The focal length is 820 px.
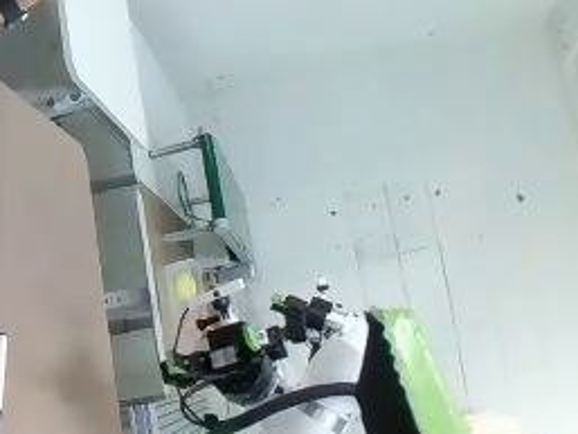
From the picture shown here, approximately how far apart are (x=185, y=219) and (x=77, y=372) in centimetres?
138.4

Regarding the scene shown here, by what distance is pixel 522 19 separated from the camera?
3798 mm

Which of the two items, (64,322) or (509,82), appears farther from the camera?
(509,82)

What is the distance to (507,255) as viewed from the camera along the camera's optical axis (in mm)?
3567

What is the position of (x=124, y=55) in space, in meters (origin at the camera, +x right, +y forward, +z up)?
(-0.379, 1.847, 0.377)

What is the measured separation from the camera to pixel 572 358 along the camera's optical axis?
3444 mm

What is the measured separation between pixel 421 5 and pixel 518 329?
1.480 m

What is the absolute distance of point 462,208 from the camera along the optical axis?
11.886 ft

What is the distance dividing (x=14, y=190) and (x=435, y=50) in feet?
10.374

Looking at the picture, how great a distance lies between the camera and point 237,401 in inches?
40.52

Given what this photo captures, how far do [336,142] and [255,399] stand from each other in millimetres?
2733

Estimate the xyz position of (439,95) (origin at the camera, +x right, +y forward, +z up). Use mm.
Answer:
(714, 3755, 549)

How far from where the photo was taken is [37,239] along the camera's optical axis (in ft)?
3.210

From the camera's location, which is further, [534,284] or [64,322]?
[534,284]

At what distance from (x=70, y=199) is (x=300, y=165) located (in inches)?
100.77

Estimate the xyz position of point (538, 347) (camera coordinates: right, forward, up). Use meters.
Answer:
(1.105, 3.466, -0.580)

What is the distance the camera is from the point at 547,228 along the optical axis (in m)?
3.596

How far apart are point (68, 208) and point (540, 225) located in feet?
9.417

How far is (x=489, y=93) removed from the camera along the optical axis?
376.1cm

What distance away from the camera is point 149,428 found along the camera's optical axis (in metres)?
2.023
